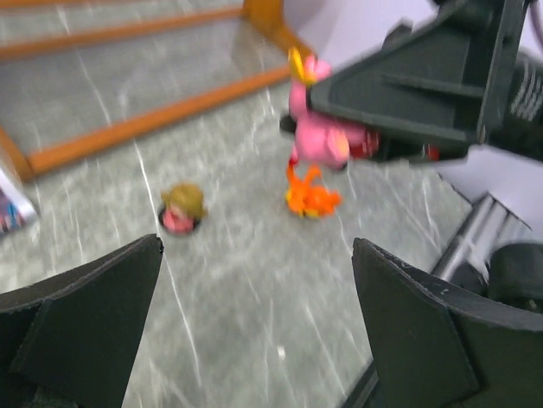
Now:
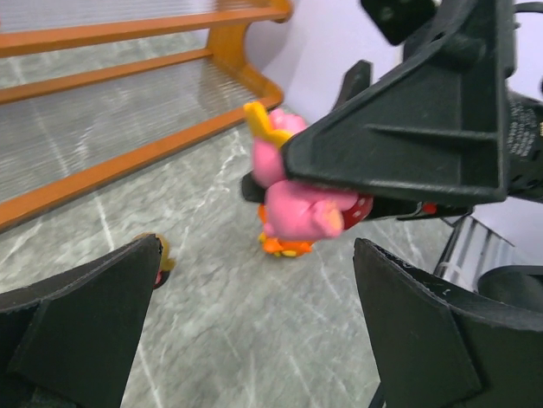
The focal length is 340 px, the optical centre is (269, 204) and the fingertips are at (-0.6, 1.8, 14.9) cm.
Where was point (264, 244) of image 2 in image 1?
[289, 202]
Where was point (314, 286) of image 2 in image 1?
[332, 246]
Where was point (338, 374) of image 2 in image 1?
[348, 326]
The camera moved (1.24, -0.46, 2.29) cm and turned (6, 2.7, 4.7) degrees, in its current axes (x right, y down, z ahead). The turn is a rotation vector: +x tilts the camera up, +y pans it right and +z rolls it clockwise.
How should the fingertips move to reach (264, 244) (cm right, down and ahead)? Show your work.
Same point in image 1: (289, 202)
Lens distortion: small, but the shift is too small to rely on once the turn is undone
Depth by eye ≈ 38.0 cm
Right of the camera = (x - centre x) * depth / focal length = (264 - 269) * 38.0 / 340 = -0.6 cm
Down from the camera = (y - centre y) * depth / focal length = (244 - 204) * 38.0 / 340 = 4.5 cm
Offset = (right, down, depth) - fingertips = (-0.6, 4.5, 38.0) - (-0.6, 1.8, 14.9) = (0.0, 2.7, 23.1) cm
Would closing now pinch that exact spot? no
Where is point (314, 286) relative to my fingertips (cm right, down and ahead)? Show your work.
Same point in image 1: (332, 246)
Lens distortion: small
Without the rotation = (332, 246) rotated by (-6, -2.7, -4.7) degrees = (321, 277)
Shift in y = 277 - 286 = -9 px, too small to triangulate
Depth by eye ≈ 39.6 cm
Right of the camera = (x - centre x) * depth / focal length = (314 - 269) * 39.6 / 340 = 5.2 cm
Down from the camera = (y - centre y) * depth / focal length = (286 - 204) * 39.6 / 340 = 9.6 cm
Offset = (right, down, depth) - fingertips = (5.2, 9.6, 39.6) - (-0.6, 1.8, 14.9) = (5.8, 7.8, 24.7) cm
Would closing now pinch that exact spot? no
